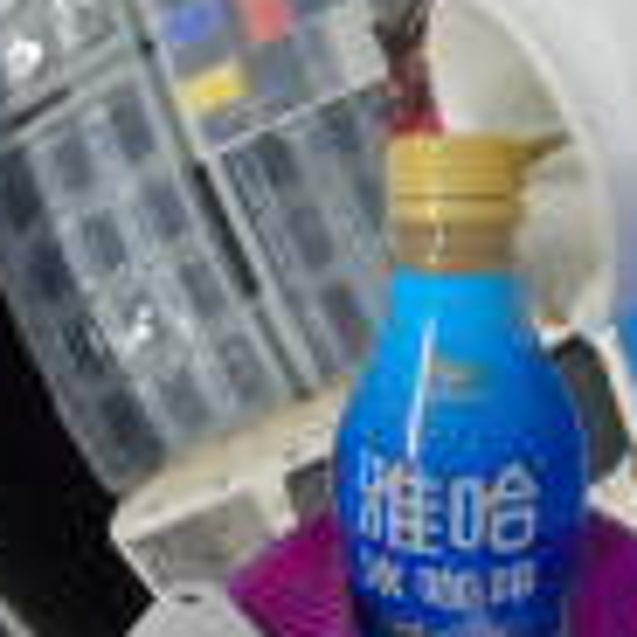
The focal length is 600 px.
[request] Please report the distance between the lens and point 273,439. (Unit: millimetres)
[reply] ~380 mm
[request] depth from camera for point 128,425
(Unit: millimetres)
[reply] ~442 mm
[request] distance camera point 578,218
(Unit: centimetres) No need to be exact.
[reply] ~14 cm
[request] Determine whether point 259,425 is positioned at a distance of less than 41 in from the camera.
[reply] yes
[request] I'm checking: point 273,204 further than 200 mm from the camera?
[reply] yes
